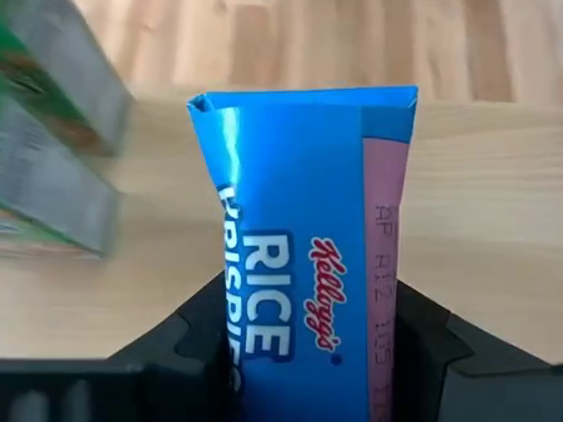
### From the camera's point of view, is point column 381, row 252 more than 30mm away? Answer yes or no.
yes

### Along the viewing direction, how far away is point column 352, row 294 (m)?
I'd say 0.065m.

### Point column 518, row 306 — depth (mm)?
I'd say 212mm.

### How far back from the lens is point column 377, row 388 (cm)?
Estimated at 6.7cm.

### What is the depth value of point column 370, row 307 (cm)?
6.6cm.

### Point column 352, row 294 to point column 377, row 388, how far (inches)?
0.7in or so.

